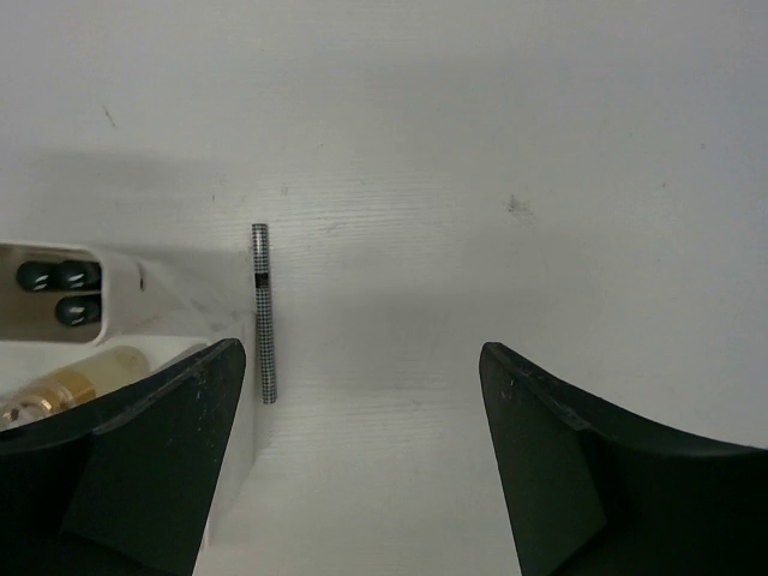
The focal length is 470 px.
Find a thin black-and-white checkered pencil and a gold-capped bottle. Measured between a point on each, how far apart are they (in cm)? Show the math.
Thin black-and-white checkered pencil: pixel (264, 312), depth ~ 33.4 cm
Gold-capped bottle: pixel (72, 384), depth ~ 25.7 cm
Gap in the image plane ~ 9.6 cm
Depth gap = 33.4 - 25.7 = 7.7 cm
Total distance = sqrt(gap in the image plane**2 + depth gap**2) = sqrt(9.6**2 + 7.7**2) = 12.3 cm
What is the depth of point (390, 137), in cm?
32.7
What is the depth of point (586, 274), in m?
0.339
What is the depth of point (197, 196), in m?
0.329
